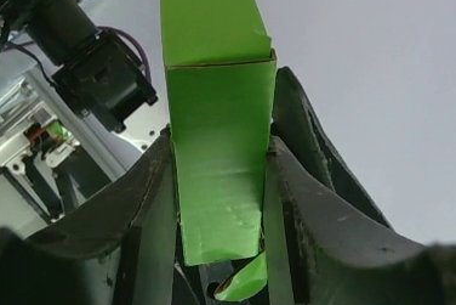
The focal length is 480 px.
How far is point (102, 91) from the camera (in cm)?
48.3
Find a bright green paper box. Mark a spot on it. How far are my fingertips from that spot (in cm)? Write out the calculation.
Where the fingertips would meet: pixel (220, 145), depth ≈ 14.9 cm
Bright green paper box: pixel (220, 60), depth ≈ 10.6 cm
Ahead = object depth - fingertip depth = 10.6 - 14.9 = -4.3 cm
Right of the fingertips ≈ 0.0 cm
Down from the fingertips ≈ -2.5 cm
Distance = sqrt(ahead^2 + right^2 + down^2) = sqrt((-4.3)^2 + 0.0^2 + (-2.5)^2) = 5.0 cm
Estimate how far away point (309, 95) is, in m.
0.79
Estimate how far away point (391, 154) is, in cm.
79.6
